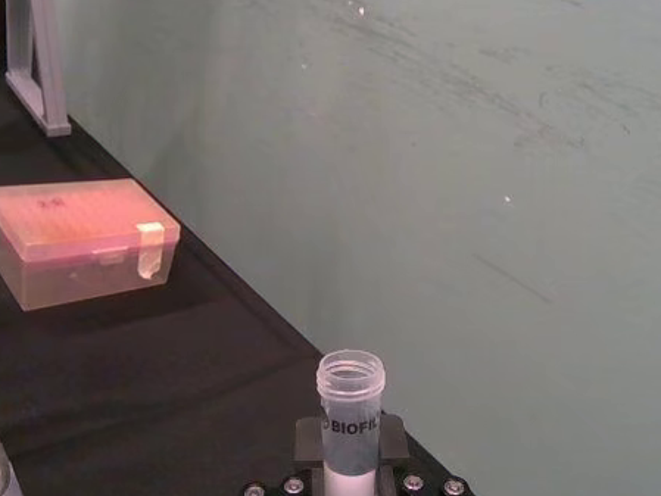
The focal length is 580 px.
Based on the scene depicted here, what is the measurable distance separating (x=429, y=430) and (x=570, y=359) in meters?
0.257

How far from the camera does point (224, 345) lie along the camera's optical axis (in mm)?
431

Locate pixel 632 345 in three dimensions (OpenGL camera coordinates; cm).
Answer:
(32.8, -10.6, -63.4)

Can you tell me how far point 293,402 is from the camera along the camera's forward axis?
15.85 inches

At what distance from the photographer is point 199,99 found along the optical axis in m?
1.073

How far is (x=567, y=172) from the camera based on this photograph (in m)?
0.649

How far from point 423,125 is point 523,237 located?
7.73 inches

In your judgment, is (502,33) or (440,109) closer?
(502,33)

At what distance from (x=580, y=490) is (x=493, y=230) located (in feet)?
1.092

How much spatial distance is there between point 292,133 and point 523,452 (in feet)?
1.877

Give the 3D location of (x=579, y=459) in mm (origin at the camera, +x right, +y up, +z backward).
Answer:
(299, -255, -703)

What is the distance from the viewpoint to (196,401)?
37.7cm

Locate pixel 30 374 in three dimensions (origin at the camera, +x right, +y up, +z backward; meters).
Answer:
(-0.185, -0.078, -0.354)

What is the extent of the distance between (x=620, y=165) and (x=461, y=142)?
7.57 inches

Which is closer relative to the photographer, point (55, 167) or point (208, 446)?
point (208, 446)

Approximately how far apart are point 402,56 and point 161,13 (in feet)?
1.908

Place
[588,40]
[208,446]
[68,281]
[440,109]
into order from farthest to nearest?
1. [440,109]
2. [588,40]
3. [68,281]
4. [208,446]

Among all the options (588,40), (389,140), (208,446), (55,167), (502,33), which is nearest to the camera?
(208,446)

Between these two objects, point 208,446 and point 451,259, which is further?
point 451,259

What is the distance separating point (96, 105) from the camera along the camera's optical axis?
1.362m

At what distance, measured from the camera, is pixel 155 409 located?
36.2cm

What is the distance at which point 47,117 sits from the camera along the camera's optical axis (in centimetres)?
61.7

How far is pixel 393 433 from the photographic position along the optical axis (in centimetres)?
15.4
